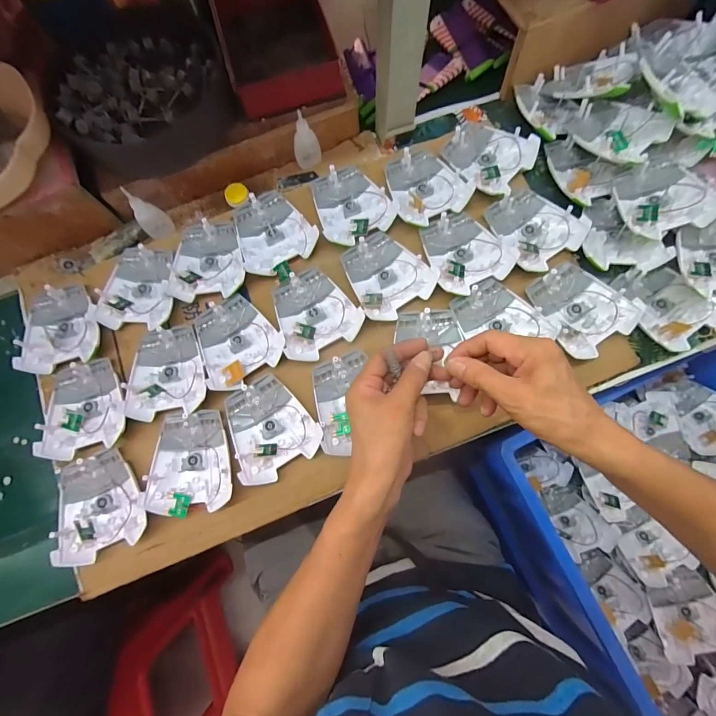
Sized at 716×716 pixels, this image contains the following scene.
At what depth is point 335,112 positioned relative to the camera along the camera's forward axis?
471 mm

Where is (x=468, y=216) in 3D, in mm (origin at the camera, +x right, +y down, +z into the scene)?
(143, -184, 463)

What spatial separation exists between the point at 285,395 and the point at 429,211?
0.30m

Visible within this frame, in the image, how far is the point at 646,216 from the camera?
42.4 centimetres

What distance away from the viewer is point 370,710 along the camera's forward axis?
26.5 cm

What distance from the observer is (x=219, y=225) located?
47.3cm

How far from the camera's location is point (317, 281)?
1.482 ft

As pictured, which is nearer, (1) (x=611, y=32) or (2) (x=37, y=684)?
(1) (x=611, y=32)

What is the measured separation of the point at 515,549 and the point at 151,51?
0.93m

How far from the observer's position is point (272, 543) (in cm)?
53.1

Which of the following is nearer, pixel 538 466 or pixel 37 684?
pixel 538 466

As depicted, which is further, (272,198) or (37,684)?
(37,684)

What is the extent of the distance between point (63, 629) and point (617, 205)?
3.766 ft

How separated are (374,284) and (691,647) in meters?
0.66

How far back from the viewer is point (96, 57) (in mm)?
462

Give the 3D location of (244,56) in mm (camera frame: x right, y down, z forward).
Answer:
(-146, -388, 458)

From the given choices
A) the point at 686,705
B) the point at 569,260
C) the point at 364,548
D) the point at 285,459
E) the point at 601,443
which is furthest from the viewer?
the point at 686,705

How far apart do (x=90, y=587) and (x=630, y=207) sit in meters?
0.76

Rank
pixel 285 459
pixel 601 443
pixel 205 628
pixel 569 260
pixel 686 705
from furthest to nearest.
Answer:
pixel 205 628
pixel 686 705
pixel 569 260
pixel 285 459
pixel 601 443

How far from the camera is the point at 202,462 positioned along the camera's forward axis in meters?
0.41

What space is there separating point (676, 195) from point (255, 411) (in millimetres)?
567

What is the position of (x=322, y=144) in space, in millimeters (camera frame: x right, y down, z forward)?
(-49, -297, 496)

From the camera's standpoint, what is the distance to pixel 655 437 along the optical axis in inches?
22.37
